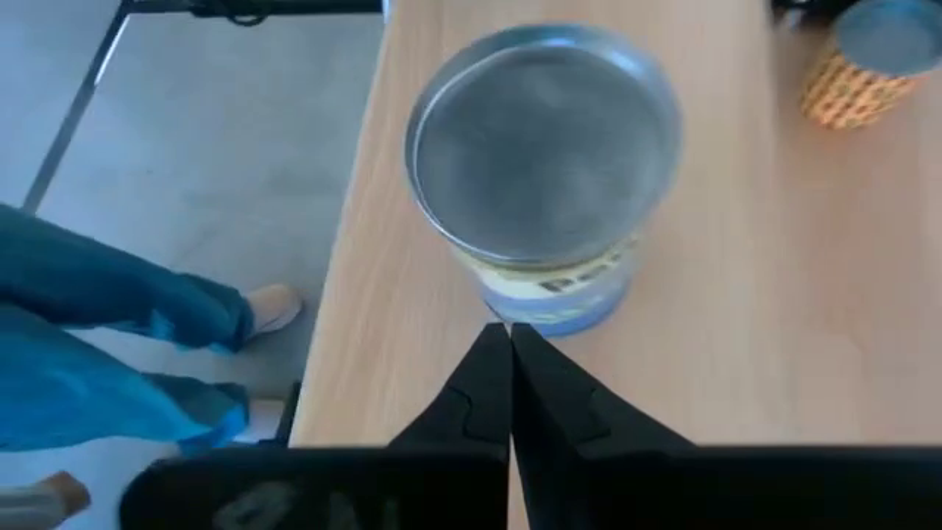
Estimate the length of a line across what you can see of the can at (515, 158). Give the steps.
True size ≈ 6.5 cm
Opposite edges: (411, 115), (650, 214)
Size in pixels = sqrt((650 - 411)^2 + (214 - 115)^2) = 259 px
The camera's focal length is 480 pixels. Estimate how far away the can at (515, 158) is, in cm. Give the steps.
Depth = focal length * true size / size in pixels = 480 * 6.5 / 259 = 12.0 cm
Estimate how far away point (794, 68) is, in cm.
37.3
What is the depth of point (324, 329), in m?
0.218
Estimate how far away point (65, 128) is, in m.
1.706
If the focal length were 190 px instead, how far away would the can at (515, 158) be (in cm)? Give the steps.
Depth = focal length * true size / size in pixels = 190 * 6.5 / 259 = 4.8 cm
